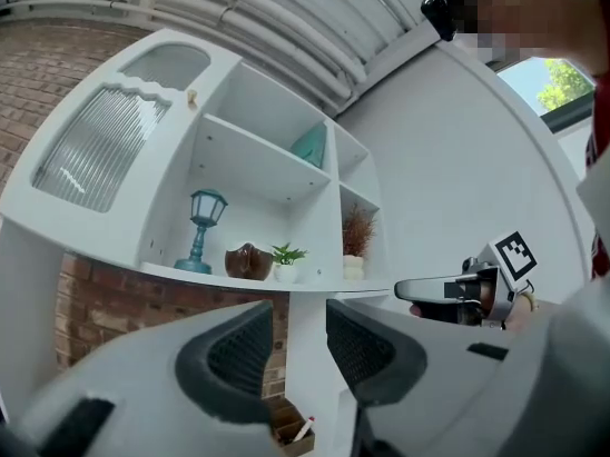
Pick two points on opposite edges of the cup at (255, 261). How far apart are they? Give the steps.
Actual size ≈ 9.4 cm
Edges: (225, 258), (272, 264)
Apparent size = √((272 - 225)² + (264 - 258)²) = 47 px
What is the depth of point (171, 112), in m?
0.24
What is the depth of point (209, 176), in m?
0.50
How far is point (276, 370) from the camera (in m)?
0.51
